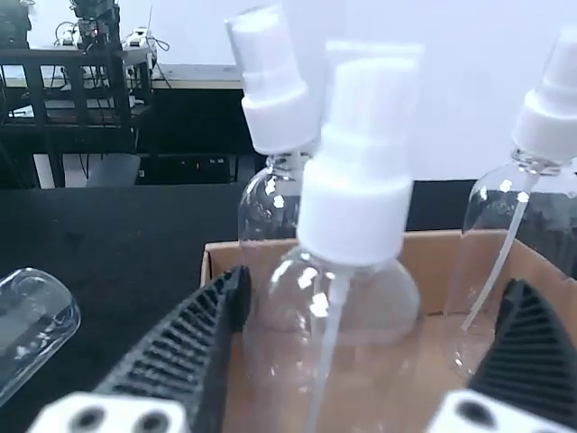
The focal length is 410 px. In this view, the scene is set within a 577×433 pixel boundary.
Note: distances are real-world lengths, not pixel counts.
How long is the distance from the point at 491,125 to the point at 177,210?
1.722 feet

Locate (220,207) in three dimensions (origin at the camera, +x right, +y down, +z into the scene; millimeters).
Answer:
(-49, -5, 315)

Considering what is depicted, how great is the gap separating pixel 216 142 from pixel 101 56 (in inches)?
25.81

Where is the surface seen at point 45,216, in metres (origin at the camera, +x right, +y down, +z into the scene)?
(-0.172, 0.002, 0.295)

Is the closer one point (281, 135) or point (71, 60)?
point (281, 135)

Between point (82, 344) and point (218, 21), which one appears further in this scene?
point (218, 21)

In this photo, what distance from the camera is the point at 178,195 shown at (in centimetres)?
33.1

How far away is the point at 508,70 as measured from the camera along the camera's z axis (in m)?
0.583

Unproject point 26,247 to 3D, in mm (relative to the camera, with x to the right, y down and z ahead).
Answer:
(-163, 22, 260)

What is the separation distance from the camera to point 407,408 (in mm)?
169

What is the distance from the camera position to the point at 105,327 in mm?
200

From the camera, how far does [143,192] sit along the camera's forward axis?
1.098 feet

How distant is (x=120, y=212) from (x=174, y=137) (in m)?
1.542

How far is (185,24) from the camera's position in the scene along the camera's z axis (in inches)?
64.15

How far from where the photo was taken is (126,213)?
30.0cm

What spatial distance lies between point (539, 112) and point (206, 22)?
5.602ft

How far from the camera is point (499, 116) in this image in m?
0.606

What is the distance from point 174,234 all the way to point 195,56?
160.6 centimetres

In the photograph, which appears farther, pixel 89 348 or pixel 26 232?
pixel 26 232

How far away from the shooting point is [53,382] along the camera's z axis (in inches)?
6.72

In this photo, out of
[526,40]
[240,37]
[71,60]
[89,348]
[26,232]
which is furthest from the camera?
[71,60]

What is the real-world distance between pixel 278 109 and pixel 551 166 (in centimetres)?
10.1

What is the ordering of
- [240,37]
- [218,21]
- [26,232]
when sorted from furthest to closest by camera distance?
[218,21]
[26,232]
[240,37]
